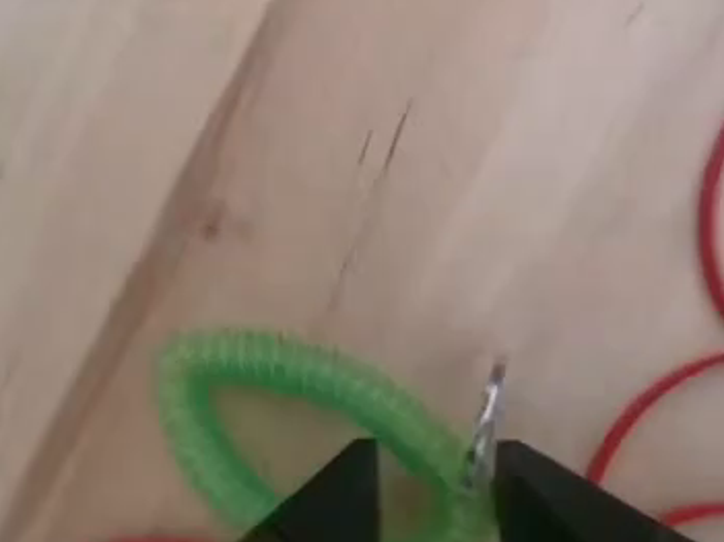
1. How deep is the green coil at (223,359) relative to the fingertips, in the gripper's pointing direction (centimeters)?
1.1
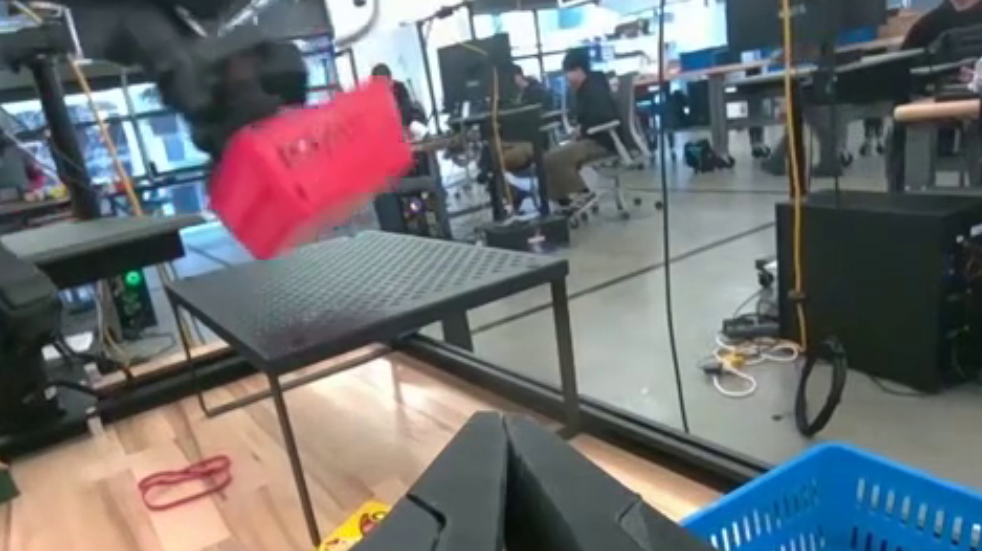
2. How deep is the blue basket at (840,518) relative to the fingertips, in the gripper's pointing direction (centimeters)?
18.8
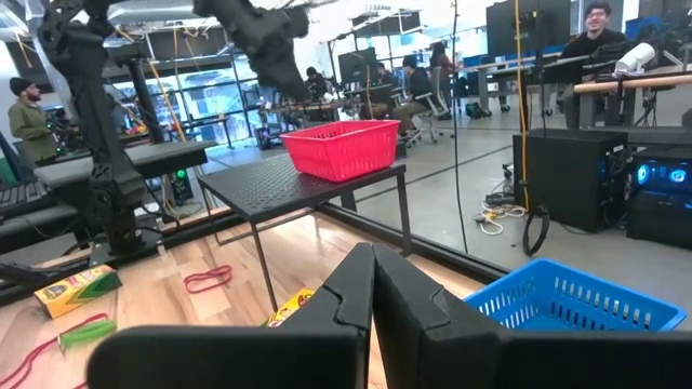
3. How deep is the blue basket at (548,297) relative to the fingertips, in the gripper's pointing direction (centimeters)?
18.6
